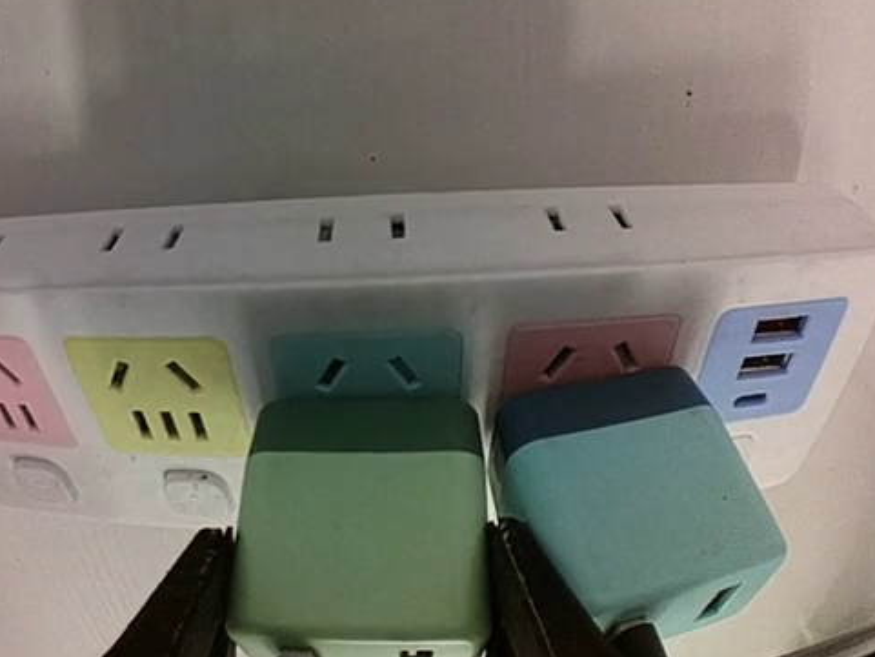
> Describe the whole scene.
A white power strip with colored socket panels runs across a pale surface. Two greenish block-shaped adapters sit at its front, one of them between dark gripper fingers. More slots run along the strip's top edge, and there are round buttons below some of the sockets.
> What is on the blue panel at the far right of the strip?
USB ports
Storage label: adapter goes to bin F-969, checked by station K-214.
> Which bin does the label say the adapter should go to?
The adapter should go to bin F-969.
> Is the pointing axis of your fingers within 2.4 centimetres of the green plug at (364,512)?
yes
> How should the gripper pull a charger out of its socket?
Grip its sides and pull straight out
